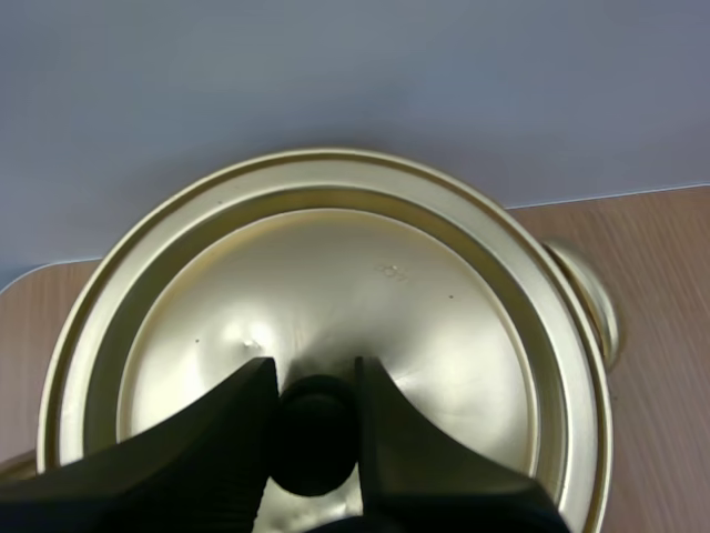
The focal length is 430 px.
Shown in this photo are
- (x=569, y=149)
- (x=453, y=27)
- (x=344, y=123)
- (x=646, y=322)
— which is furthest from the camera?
(x=646, y=322)

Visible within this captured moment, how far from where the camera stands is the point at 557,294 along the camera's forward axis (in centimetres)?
13.9

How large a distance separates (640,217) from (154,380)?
24.7 centimetres

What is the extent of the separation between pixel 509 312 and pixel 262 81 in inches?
4.23

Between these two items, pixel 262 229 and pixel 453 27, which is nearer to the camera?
pixel 453 27

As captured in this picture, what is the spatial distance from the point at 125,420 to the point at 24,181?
0.097 m

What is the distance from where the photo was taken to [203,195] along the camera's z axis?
14.9 centimetres

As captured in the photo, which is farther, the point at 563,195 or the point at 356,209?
the point at 563,195

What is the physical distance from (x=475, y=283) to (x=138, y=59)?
0.121m

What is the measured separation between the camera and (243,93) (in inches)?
5.23

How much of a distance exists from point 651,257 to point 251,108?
0.698 ft

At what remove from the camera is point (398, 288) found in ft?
0.488

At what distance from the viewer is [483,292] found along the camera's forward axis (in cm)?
14.7

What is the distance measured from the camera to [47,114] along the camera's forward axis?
0.130 metres

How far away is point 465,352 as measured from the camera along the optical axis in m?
0.144

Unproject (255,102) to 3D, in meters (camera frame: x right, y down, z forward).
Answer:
(-0.034, -0.052, 0.137)

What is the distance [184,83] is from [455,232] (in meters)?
0.096

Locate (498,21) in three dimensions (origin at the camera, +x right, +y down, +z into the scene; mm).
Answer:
(36, -65, 114)

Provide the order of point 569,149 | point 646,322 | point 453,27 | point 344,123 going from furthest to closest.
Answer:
point 646,322 > point 569,149 > point 344,123 > point 453,27

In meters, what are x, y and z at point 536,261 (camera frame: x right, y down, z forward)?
(0.057, -0.001, 0.142)

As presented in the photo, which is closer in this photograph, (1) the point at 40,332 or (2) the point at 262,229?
(2) the point at 262,229

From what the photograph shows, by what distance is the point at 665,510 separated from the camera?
0.639 feet

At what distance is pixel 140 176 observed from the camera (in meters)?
0.168
